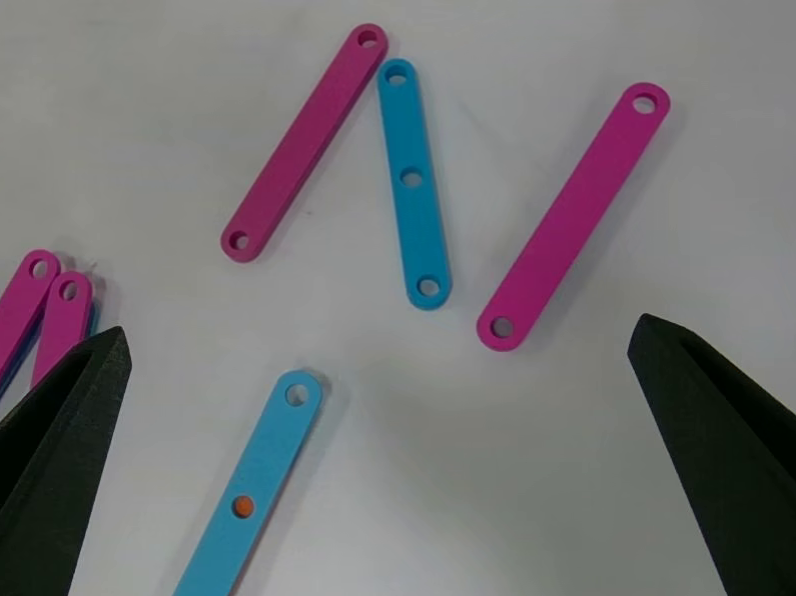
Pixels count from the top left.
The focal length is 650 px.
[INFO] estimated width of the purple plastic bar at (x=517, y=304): 2cm.
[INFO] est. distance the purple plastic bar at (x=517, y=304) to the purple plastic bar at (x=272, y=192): 12cm.
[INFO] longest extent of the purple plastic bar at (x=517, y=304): 13cm.
